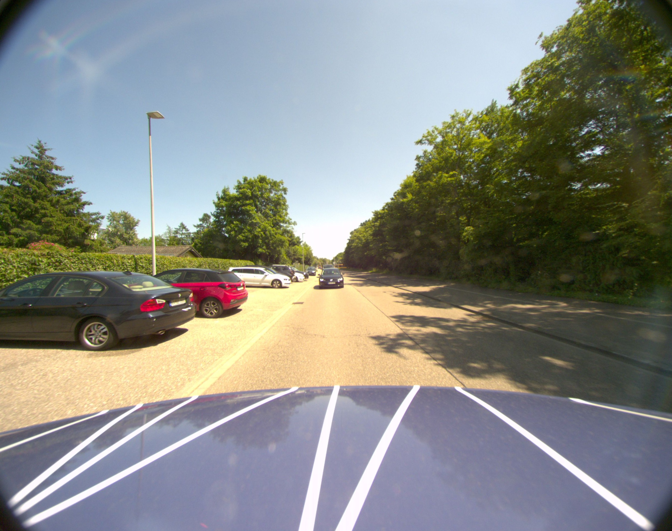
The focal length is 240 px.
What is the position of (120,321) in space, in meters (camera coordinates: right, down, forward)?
(-3.84, 0.94, 4.18)

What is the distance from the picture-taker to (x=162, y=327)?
4586 millimetres

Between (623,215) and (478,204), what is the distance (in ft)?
36.7

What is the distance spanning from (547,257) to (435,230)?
10.1 metres

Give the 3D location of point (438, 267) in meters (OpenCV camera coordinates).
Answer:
(10.04, -0.04, 23.42)

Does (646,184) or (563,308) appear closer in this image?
(563,308)

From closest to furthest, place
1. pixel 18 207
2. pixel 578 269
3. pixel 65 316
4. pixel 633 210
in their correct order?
pixel 65 316 → pixel 633 210 → pixel 578 269 → pixel 18 207

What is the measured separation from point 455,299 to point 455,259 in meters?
10.2

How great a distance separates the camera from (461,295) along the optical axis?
36.2ft

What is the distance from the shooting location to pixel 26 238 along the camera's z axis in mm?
18141

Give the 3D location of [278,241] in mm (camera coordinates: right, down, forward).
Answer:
(-8025, -3655, 32056)

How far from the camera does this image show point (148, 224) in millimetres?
10320

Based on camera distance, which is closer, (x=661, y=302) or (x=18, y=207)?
(x=661, y=302)

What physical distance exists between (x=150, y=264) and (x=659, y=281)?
20.4 m

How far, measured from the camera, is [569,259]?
10.3 m

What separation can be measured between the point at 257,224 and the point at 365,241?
2879cm

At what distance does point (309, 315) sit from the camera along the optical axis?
27.3 feet

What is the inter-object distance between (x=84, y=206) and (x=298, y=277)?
771 inches

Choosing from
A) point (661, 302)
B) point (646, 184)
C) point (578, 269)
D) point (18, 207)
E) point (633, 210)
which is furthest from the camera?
point (18, 207)

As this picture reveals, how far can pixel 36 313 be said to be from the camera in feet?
13.7

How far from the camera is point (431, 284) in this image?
16.4 m

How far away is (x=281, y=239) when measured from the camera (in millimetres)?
31988

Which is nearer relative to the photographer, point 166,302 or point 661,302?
point 166,302
